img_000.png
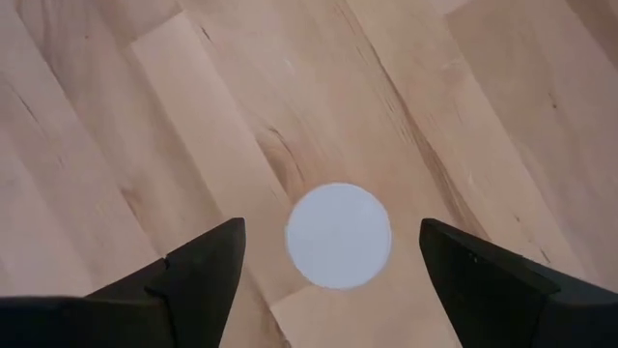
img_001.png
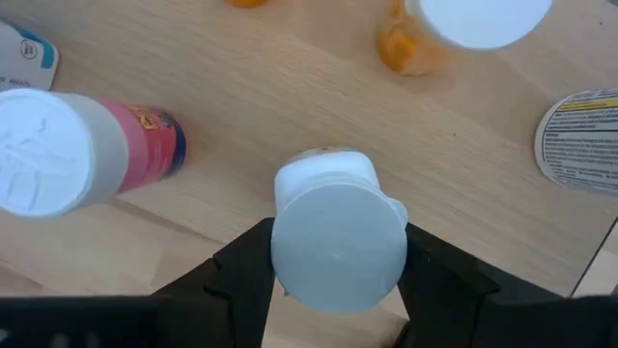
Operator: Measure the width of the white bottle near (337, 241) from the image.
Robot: 0.037 meters
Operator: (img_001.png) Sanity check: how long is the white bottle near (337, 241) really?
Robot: 0.053 meters
